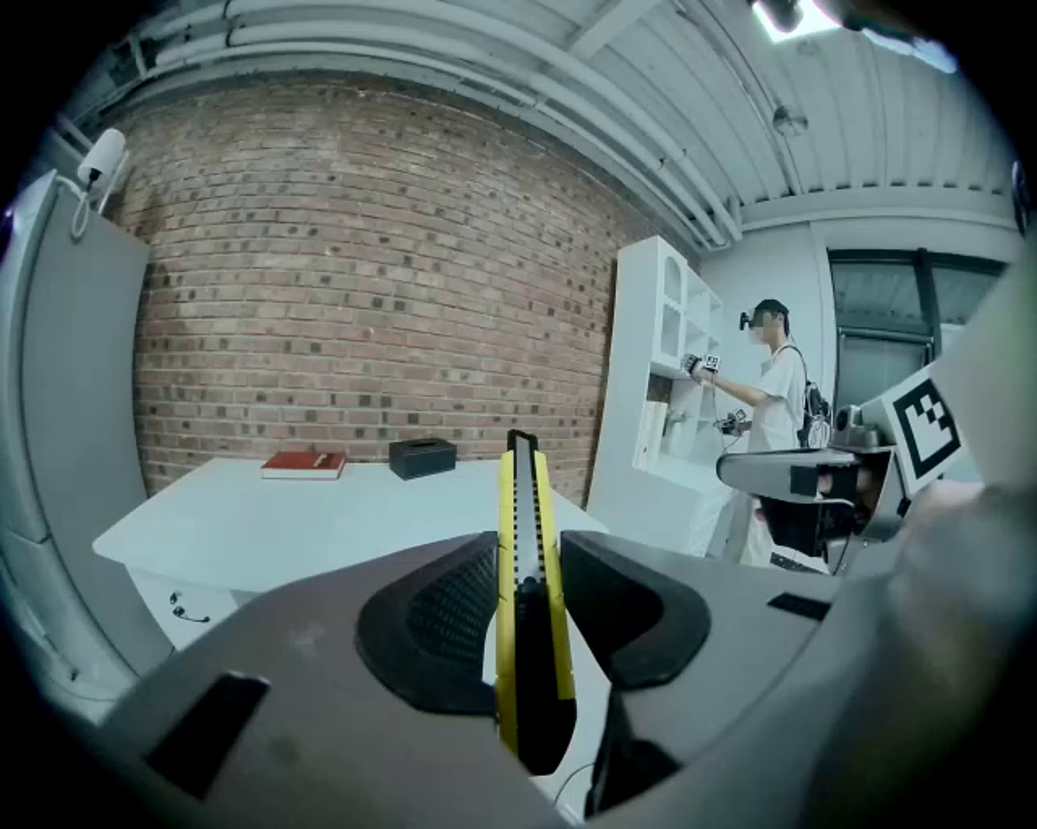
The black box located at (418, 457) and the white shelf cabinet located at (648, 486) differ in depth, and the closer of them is the black box.
